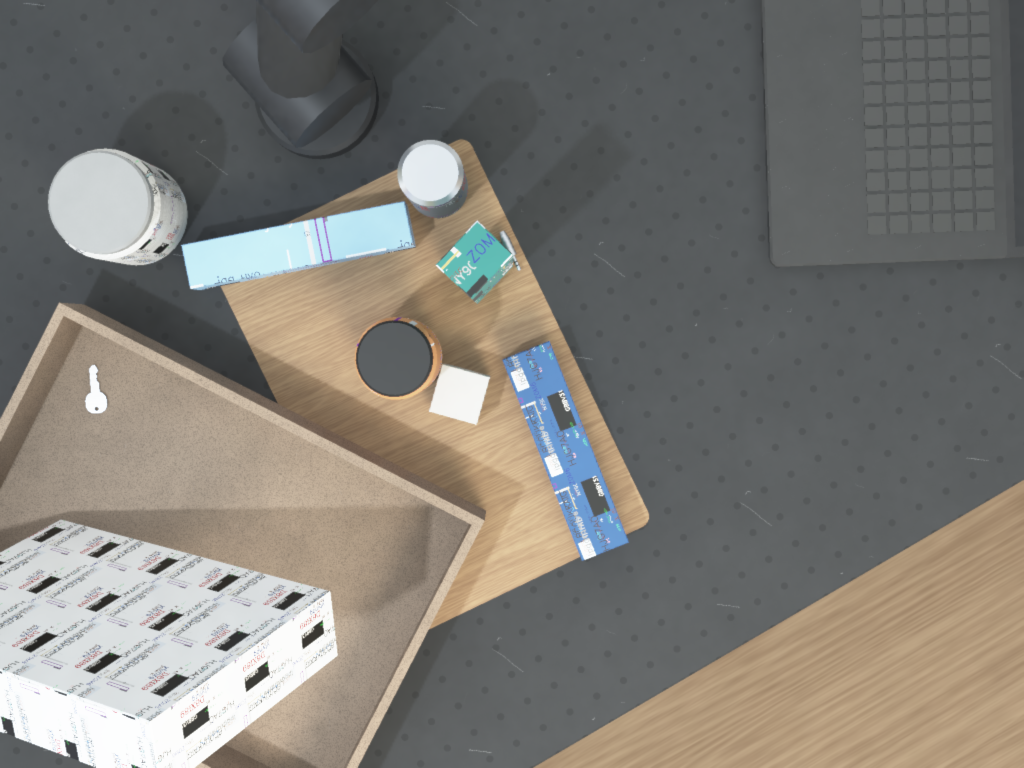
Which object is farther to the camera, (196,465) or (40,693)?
(196,465)

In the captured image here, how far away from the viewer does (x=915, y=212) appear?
1.363 meters

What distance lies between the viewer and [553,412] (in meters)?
1.342

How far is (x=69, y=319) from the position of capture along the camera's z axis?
132.5 cm

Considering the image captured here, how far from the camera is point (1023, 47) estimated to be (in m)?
1.338

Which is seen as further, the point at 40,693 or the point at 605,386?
the point at 605,386

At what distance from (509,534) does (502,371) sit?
0.145 meters

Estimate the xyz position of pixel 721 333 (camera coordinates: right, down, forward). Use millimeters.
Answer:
(185, -45, 1379)

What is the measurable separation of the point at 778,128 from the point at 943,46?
0.160 meters

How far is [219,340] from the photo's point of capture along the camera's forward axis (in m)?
1.379

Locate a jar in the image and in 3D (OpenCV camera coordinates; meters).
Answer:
[117, 207], at (-0.315, -0.141, 1.245)

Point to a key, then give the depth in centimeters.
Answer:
[95, 394], 137.4 centimeters

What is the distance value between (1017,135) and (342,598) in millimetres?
715

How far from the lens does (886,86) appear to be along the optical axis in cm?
135.9

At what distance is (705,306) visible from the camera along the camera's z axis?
54.24 inches

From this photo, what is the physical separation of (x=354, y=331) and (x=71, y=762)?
0.461 m

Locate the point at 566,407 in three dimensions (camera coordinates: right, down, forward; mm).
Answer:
(47, 20, 1342)

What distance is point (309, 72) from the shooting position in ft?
3.716
